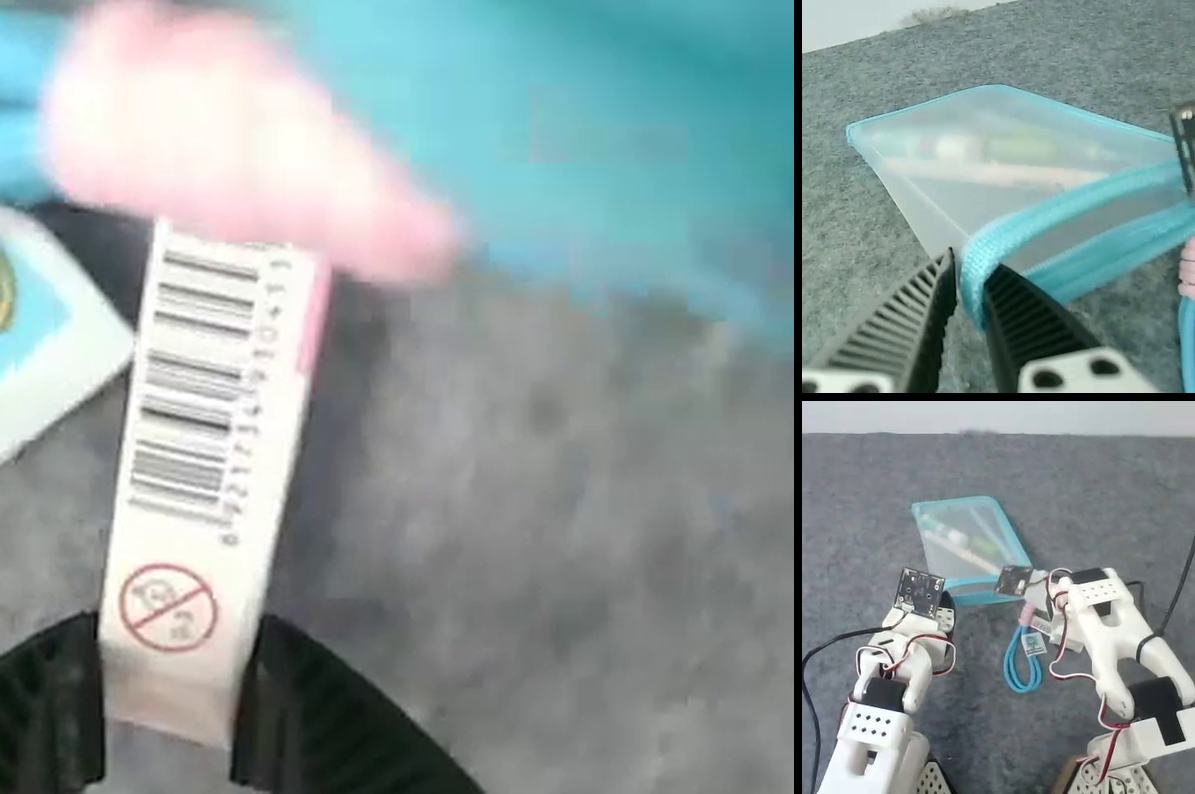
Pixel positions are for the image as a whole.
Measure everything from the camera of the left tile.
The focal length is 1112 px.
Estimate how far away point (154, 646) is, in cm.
12.0
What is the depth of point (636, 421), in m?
0.121
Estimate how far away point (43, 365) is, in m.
0.109
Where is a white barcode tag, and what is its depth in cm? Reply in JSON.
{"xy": [206, 456], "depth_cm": 10.8}
